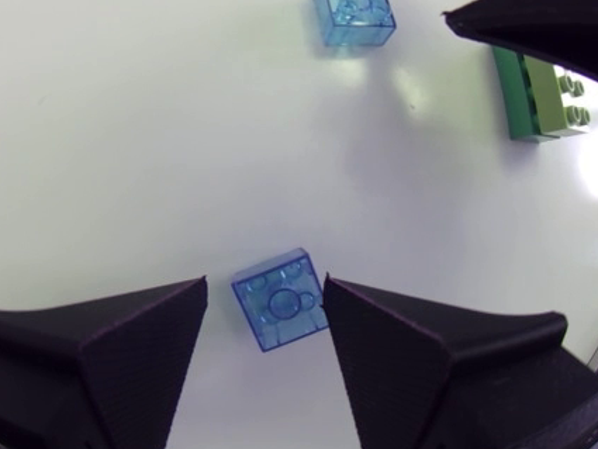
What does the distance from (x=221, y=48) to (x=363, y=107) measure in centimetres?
7.2

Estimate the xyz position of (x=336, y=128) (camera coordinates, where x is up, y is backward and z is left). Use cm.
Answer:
(4.3, -13.9, -1.8)

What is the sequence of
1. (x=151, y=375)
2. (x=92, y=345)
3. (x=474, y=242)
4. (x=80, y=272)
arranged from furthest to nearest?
(x=474, y=242) > (x=80, y=272) > (x=151, y=375) > (x=92, y=345)

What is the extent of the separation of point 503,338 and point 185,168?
0.430ft

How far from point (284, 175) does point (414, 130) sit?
6.7 cm

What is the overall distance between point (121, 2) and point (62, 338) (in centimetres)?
16.6

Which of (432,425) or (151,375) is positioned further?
(151,375)

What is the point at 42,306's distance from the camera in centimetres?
12.8

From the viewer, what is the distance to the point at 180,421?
14.2 centimetres

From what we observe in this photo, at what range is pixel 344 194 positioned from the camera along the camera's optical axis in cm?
14.2

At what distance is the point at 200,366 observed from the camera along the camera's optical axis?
5.54 inches

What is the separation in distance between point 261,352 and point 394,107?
132 millimetres

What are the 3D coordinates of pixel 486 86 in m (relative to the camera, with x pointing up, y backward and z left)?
(0.075, -0.148, -0.110)

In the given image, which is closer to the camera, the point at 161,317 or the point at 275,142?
the point at 161,317

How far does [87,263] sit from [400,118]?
0.548ft

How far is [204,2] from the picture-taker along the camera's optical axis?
0.126 metres

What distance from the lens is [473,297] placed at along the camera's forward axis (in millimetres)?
156

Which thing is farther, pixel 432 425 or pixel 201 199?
pixel 201 199

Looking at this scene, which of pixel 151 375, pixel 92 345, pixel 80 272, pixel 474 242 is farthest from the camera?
pixel 474 242

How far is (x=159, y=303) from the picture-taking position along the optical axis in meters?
0.083

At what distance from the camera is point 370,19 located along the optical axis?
119 mm

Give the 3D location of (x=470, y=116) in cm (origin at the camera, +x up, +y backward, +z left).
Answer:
(5.5, -14.7, -9.4)

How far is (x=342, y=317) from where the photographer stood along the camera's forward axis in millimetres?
111
